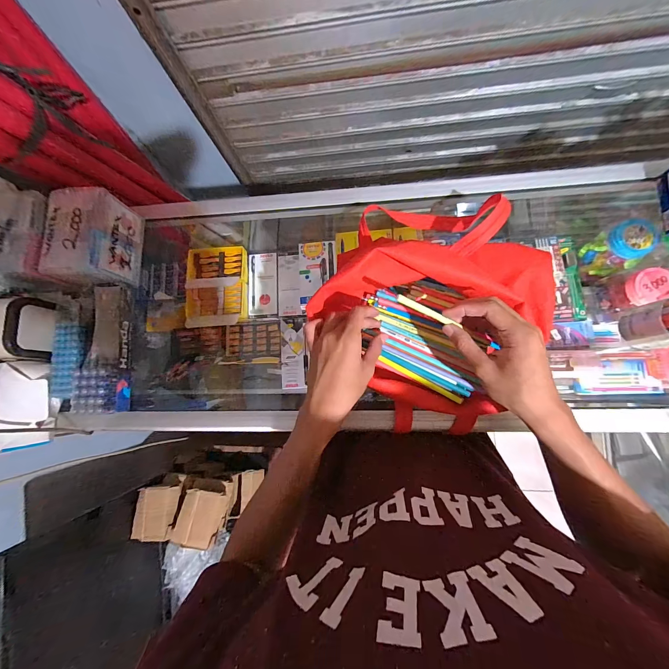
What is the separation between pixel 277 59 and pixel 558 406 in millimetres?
768

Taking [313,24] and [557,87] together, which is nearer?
[313,24]

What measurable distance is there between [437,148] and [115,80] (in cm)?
82.6

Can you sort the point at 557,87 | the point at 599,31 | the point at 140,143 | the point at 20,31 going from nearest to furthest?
the point at 20,31 < the point at 599,31 < the point at 557,87 < the point at 140,143

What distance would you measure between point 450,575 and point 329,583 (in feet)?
0.289

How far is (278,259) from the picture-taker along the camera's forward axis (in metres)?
0.681

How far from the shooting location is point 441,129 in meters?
0.773

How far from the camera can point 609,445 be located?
113.4 centimetres

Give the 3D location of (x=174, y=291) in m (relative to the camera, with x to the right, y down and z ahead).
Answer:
(-0.385, -0.103, 0.719)

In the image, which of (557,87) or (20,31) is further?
(557,87)

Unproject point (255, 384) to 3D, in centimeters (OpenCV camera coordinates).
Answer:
(-35.6, 22.6, 134.1)

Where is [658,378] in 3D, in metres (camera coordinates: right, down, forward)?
(0.613, 0.083, 0.567)

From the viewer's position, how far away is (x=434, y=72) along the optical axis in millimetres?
637

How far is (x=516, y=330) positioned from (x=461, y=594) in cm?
21.9

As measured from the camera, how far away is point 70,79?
1.773 feet

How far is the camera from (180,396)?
0.889 m

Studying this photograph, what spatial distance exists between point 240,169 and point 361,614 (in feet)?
3.384

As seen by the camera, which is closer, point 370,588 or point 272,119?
point 370,588

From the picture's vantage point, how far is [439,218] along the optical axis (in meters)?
0.456

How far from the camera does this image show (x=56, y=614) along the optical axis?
0.474 meters

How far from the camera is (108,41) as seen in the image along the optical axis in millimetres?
670

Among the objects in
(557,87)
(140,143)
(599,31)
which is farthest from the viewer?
(140,143)

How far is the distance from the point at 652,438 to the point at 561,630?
4.442 ft
